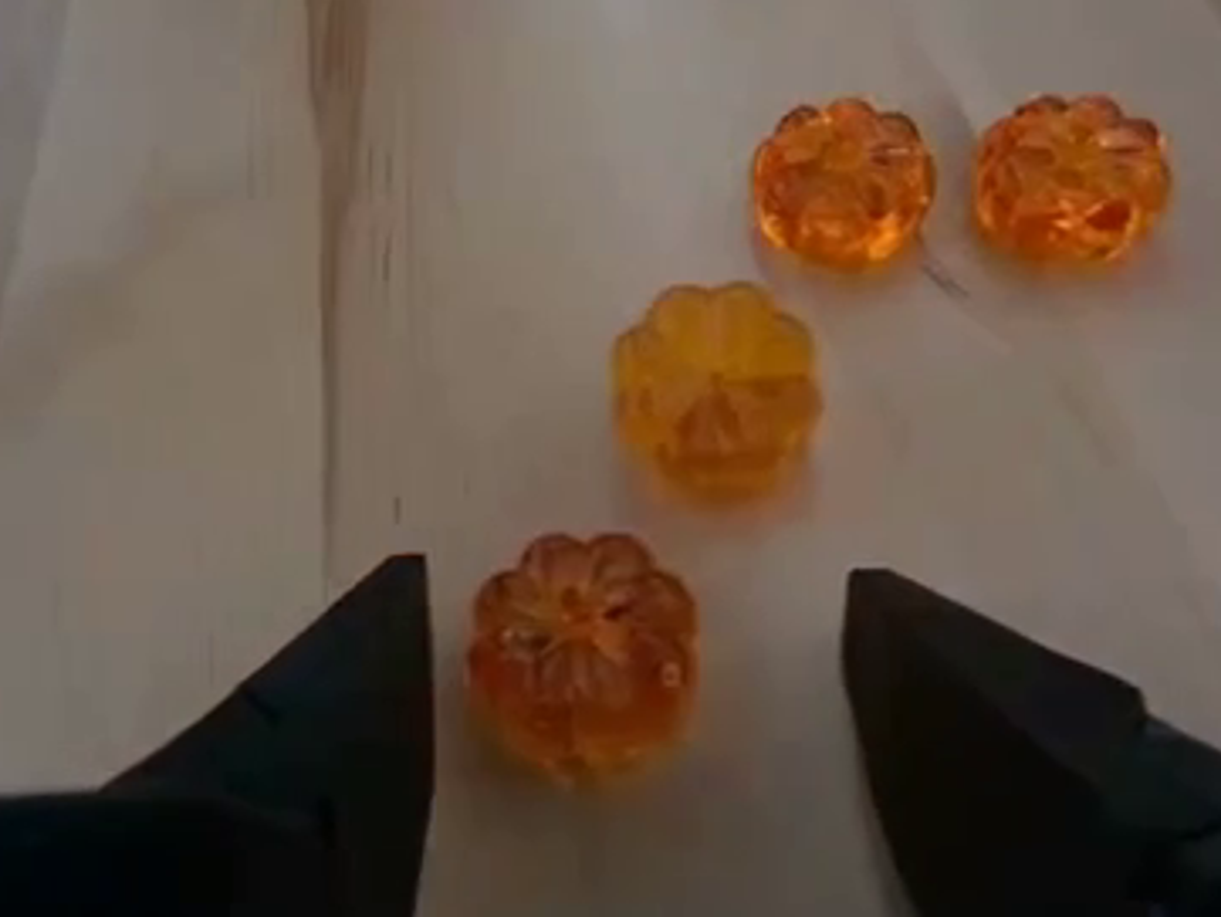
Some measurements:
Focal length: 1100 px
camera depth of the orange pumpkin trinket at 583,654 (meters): 0.100
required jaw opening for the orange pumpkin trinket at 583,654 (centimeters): 2.1
